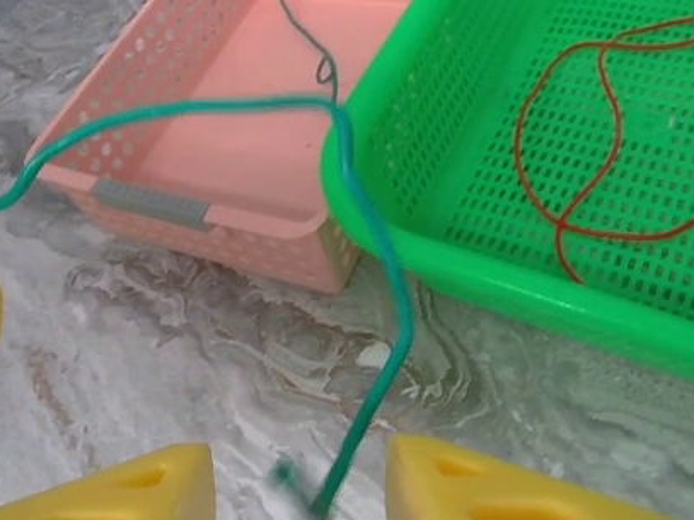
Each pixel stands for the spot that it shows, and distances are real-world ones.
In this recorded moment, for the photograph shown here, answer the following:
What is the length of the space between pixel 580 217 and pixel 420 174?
0.094 meters

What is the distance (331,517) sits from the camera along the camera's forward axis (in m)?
0.333

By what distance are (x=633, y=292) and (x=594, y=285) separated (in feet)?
0.062

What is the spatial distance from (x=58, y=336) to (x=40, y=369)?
0.077 feet

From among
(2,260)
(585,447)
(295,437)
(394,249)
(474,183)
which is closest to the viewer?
(394,249)

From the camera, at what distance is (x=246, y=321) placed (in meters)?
0.402

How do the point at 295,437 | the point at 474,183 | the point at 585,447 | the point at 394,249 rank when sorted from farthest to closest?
the point at 474,183 → the point at 295,437 → the point at 585,447 → the point at 394,249

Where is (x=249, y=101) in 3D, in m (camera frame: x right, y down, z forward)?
(-0.074, -0.121, 0.498)

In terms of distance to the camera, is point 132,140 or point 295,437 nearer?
point 295,437

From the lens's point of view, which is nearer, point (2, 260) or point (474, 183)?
point (474, 183)

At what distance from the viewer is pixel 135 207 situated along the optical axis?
362 millimetres

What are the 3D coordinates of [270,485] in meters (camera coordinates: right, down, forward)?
(-0.040, 0.115, 0.346)

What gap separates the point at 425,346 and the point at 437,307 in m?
0.025

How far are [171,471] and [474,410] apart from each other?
285 mm

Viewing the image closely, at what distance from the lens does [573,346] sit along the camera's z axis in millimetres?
356

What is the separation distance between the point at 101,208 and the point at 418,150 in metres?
0.199

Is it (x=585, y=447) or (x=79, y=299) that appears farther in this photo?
(x=79, y=299)

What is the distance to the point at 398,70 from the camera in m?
0.359

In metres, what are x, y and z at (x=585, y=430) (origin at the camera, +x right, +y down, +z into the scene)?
(0.114, 0.081, 0.333)

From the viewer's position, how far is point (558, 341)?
360mm

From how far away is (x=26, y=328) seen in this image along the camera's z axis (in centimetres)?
43.0

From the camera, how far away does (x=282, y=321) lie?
0.397 m

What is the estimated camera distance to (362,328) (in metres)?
0.385
